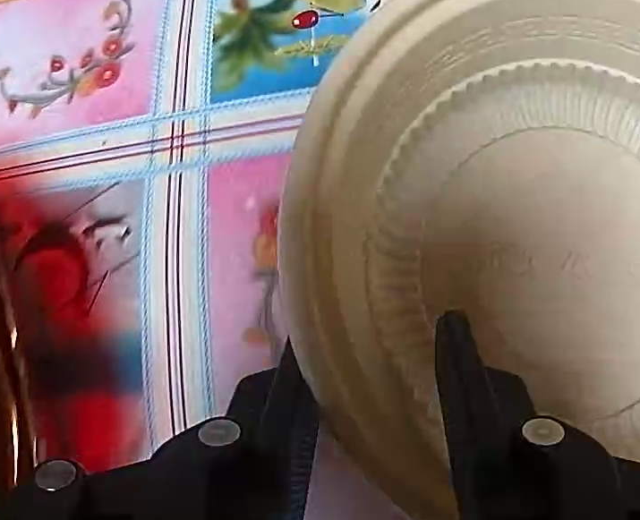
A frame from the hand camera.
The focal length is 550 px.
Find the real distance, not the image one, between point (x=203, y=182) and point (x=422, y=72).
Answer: approximately 8 cm
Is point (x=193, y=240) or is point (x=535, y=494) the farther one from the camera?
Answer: point (x=193, y=240)
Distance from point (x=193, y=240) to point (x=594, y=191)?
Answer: approximately 11 cm
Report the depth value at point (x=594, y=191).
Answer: approximately 12 cm
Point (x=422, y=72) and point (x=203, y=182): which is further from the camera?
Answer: point (x=203, y=182)
